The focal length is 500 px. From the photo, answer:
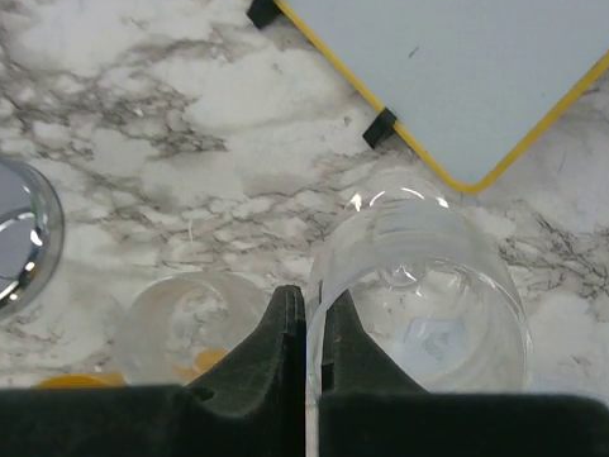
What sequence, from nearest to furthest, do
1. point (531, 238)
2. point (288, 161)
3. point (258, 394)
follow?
point (258, 394) < point (531, 238) < point (288, 161)

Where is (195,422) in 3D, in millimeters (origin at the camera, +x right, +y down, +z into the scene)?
(-8, 15, 39)

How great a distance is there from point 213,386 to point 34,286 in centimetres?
41.1

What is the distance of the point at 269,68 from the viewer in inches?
17.23

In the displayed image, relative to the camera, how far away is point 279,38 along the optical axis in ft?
1.449

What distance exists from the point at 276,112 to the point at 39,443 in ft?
1.355

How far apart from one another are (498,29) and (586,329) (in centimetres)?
22.7

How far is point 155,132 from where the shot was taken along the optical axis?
0.444m

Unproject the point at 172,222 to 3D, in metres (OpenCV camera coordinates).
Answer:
(-0.110, -0.005, 0.426)

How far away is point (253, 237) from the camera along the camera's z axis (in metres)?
0.412

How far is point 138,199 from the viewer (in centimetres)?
43.5

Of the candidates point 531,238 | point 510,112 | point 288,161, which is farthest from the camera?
point 288,161

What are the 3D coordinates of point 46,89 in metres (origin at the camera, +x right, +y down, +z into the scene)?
(-0.236, -0.128, 0.470)

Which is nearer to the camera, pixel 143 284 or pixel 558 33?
pixel 558 33

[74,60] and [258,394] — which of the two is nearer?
[258,394]

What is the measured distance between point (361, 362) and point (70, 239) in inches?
16.15

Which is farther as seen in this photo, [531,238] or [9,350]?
[9,350]

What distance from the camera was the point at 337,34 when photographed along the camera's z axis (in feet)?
1.276

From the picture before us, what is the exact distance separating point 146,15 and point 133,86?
0.231 ft

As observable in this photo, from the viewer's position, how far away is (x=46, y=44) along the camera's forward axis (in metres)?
0.479

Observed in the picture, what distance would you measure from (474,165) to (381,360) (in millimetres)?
288

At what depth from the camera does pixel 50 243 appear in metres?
0.430

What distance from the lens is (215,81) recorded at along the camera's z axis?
0.444m
